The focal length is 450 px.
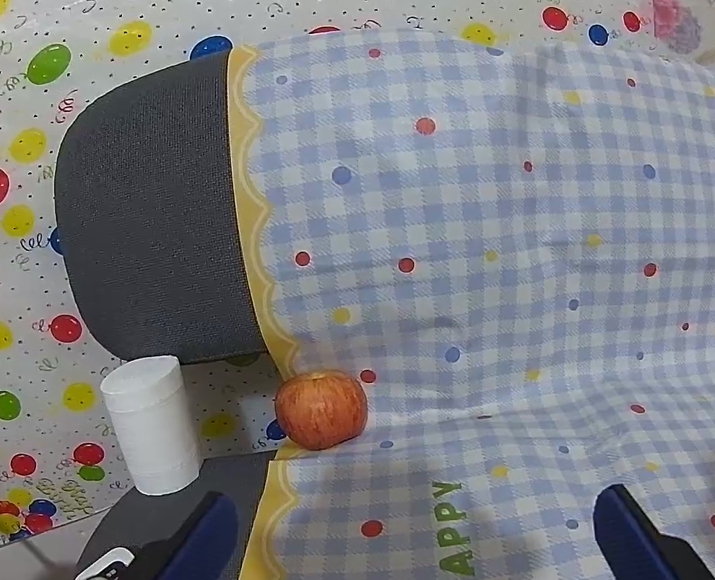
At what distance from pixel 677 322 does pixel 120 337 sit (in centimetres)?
56.9

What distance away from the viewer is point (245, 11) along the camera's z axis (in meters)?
0.412

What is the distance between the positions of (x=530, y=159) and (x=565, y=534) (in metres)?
0.305

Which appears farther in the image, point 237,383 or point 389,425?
point 237,383

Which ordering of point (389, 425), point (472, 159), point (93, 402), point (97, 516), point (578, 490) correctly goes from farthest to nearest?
point (97, 516) > point (93, 402) > point (389, 425) > point (472, 159) > point (578, 490)

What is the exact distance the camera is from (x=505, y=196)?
355mm

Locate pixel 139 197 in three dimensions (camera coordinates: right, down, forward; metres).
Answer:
(-0.193, -0.088, 0.356)

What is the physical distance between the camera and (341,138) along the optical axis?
350 millimetres

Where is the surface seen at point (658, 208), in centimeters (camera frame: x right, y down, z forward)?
(28.6, -9.3, 35.9)

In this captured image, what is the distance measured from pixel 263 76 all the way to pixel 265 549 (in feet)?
1.245

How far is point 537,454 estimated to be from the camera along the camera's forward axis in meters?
0.320

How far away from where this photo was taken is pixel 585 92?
13.87 inches

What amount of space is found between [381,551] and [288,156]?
308mm

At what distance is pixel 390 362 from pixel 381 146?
0.198 meters

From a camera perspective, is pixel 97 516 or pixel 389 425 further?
pixel 97 516

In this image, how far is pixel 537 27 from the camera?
52.8 cm

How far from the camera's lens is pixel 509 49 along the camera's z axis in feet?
1.111

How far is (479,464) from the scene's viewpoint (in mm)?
319

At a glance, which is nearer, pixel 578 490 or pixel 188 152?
pixel 578 490

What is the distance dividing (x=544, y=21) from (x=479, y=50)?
31.6cm

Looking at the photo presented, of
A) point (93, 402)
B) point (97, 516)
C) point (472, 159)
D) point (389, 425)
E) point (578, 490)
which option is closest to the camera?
point (578, 490)

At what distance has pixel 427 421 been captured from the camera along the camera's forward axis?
0.409m

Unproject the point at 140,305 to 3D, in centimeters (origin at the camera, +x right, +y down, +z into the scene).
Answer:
(-19.7, 0.6, 37.0)
